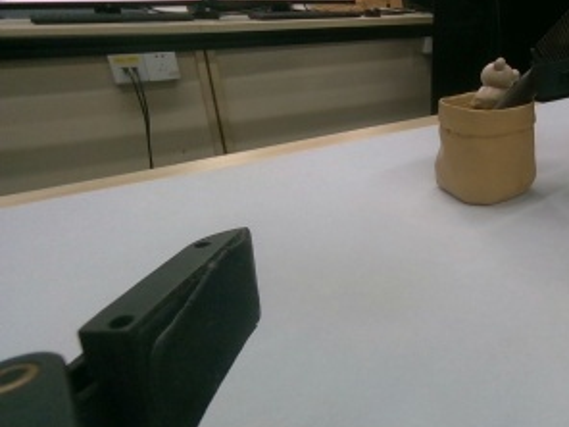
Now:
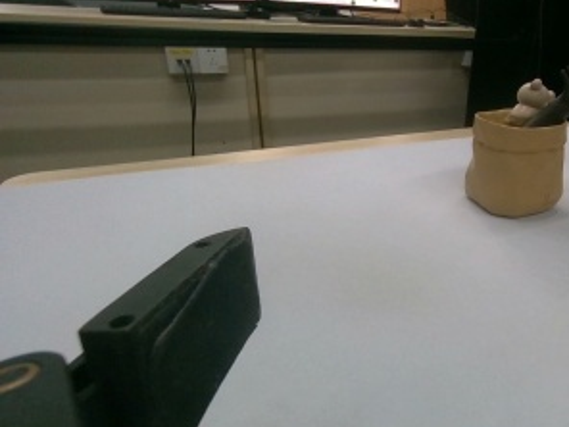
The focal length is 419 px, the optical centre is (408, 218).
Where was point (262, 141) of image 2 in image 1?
[224, 147]
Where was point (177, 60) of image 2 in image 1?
[123, 68]
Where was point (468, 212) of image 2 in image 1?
[441, 203]
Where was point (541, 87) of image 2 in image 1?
[504, 66]
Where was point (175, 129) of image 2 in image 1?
[129, 142]
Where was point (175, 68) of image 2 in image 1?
[122, 77]
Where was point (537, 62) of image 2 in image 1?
[497, 40]
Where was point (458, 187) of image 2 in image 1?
[429, 178]
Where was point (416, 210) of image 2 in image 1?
[387, 206]
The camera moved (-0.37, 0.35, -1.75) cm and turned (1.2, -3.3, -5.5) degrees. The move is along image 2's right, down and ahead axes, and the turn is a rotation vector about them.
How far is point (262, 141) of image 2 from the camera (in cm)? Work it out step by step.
In image 1: (224, 147)
Lens distortion: small
Corrected for the turn = (224, 147) rotated by (-1.2, 3.3, 5.5) degrees = (260, 142)
Disparity in x = 260 − 262 = -2 px, too small to triangulate
Depth by eye ≈ 150.2 cm
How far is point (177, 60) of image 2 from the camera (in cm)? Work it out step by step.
In image 1: (123, 68)
Lens distortion: small
Corrected for the turn = (123, 68) rotated by (-1.2, 3.3, 5.5) degrees = (173, 59)
Disparity in x = 173 − 177 = -4 px, too small to triangulate
Depth by eye ≈ 125.6 cm
